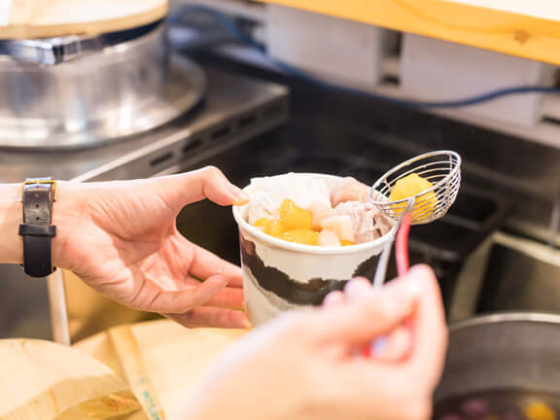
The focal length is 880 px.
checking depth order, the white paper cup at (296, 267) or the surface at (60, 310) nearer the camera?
It's the white paper cup at (296, 267).
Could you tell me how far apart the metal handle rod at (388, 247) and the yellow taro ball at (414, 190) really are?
Looks like 4.7 cm.
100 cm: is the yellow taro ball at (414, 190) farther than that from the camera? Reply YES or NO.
NO
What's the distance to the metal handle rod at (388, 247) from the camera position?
It's 55.1 cm away.
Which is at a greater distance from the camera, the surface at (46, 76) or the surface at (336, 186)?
The surface at (46, 76) is further away.
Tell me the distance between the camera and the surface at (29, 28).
Its depth is about 77.0 cm.
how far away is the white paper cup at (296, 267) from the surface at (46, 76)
Looks like 35.8 cm.
